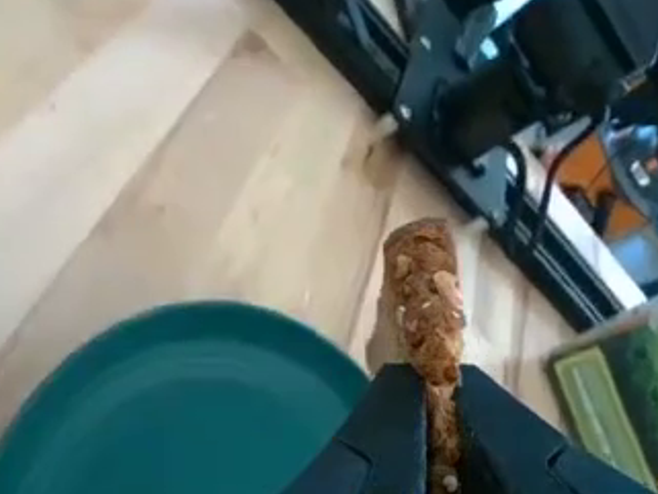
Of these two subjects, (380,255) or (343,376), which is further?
(380,255)

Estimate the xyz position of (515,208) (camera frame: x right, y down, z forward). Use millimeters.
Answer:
(152, -31, 528)

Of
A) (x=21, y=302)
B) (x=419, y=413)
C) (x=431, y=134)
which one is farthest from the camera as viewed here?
(x=431, y=134)

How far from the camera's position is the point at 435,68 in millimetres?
517

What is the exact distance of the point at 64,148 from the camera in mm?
275

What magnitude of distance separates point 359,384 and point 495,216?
0.805 ft

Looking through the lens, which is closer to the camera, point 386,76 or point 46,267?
point 46,267

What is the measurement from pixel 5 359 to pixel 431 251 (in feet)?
0.554

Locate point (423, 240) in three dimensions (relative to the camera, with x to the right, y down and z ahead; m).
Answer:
(0.017, -0.001, 0.115)

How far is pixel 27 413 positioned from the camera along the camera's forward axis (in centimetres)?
18.4

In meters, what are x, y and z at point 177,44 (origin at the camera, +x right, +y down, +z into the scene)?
(-0.077, -0.105, 0.352)

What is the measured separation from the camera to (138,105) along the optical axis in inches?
12.35

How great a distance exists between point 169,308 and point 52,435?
0.176 ft

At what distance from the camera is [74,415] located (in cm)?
20.4

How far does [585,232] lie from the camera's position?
67.5 centimetres

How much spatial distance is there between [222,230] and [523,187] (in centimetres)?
30.8

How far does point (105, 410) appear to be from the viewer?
21.3cm

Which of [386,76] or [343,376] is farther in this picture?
[386,76]

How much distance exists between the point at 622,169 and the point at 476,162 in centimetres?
234.0

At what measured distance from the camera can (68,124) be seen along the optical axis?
282 millimetres

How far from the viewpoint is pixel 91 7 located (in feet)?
1.048

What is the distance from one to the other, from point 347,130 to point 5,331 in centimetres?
26.3

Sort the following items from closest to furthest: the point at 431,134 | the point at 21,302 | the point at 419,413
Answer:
the point at 419,413
the point at 21,302
the point at 431,134
